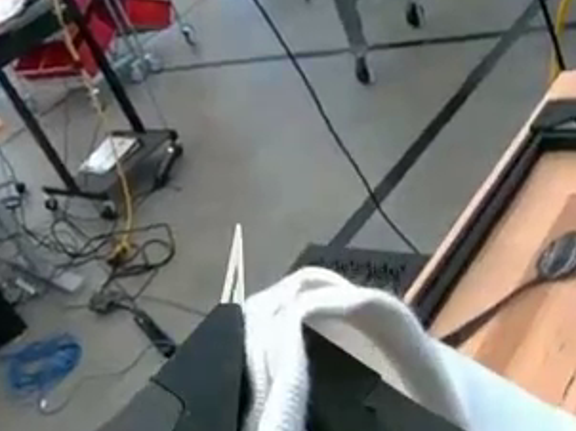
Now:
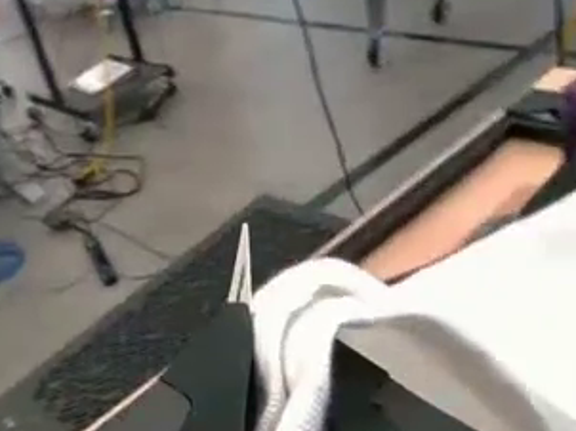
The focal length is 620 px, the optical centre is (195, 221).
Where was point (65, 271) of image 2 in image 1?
[123, 353]
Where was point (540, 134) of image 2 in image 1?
[573, 143]
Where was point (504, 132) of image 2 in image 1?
[536, 149]
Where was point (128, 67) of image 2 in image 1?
[132, 140]
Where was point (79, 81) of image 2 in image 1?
[88, 163]
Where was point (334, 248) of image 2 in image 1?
[416, 301]
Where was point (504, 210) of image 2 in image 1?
[563, 227]
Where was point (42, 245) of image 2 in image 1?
[94, 331]
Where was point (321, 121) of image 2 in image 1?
[330, 147]
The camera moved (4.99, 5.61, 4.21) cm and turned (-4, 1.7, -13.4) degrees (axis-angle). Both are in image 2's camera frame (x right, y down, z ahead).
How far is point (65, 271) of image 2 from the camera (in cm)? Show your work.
Same point in image 1: (123, 353)
Lens distortion: small
Without the rotation = (123, 353) rotated by (4, -1.7, 13.4) degrees = (82, 287)
Parallax in x = 82 - 65 = 17 px
Pixels from centre = 82 - 195 = -113 px
Depth = (focal length · move right - pixels from centre · move ahead) / parallax = (620 · 4.99 - (-113) · 4.21) / 17 = (3093.8 - (-475.73)) / 17 = 3569.53 / 17 = 210.0 cm
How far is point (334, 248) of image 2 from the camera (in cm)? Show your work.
Same point in image 1: (416, 301)
Lens distortion: small
Without the rotation = (416, 301) rotated by (4, -1.7, 13.4) degrees = (375, 303)
Parallax in y = 303 - 248 = 55 px
Pixels from centre = 303 - 221 = 82 px
Depth = (focal length · move down - pixels from centre · move ahead) / parallax = (620 · 5.61 - 82 · 4.21) / 55 = (3478.2 - 345.22) / 55 = 3132.98 / 55 = 57.0 cm
